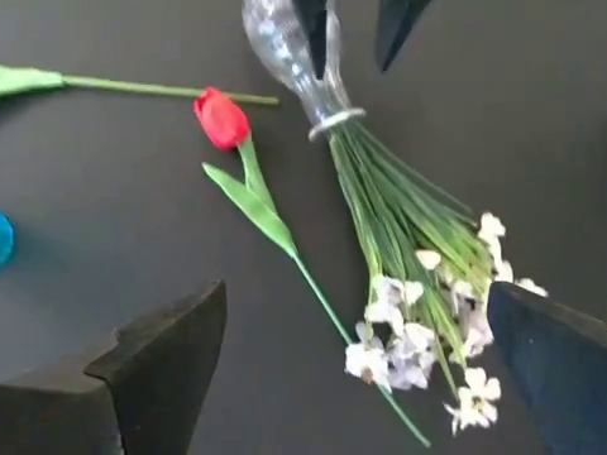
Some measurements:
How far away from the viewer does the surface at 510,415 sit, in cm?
Looks like 32.5 cm.
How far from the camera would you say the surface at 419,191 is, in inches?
It's 13.0 in away.
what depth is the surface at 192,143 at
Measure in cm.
That's 35.8 cm.
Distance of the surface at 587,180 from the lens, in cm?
Its depth is about 35.3 cm.
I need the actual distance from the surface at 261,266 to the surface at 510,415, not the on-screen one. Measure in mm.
Looks like 239 mm.
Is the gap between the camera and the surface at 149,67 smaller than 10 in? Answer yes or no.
No.
